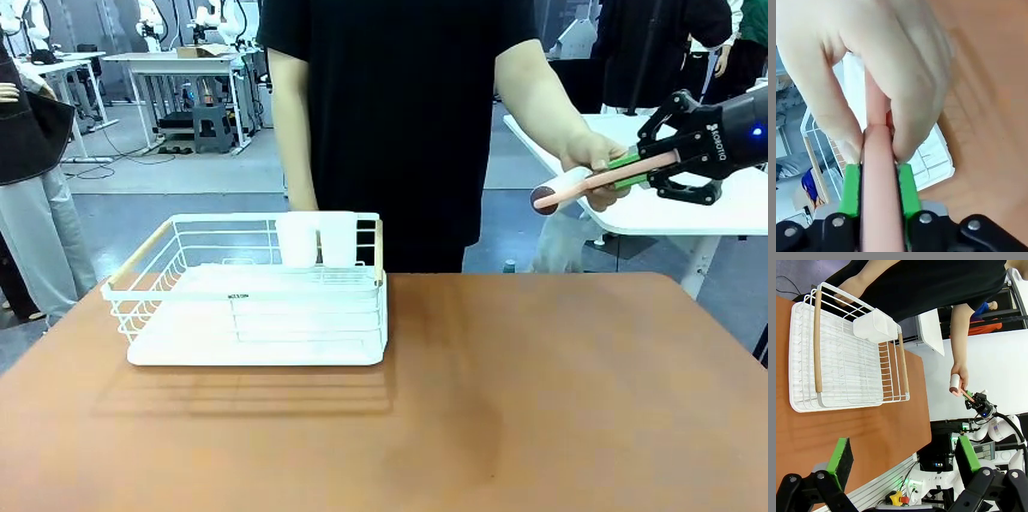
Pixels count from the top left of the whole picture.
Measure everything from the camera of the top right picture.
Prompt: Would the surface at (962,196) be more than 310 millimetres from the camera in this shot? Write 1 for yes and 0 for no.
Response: 1

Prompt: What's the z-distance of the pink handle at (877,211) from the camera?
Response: 12.1 centimetres

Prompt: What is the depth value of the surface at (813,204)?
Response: 207.3 centimetres

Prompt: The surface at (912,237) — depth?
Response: 10.5 centimetres

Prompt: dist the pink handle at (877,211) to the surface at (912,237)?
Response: 2.1 centimetres

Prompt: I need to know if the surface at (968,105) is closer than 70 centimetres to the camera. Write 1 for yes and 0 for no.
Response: 1

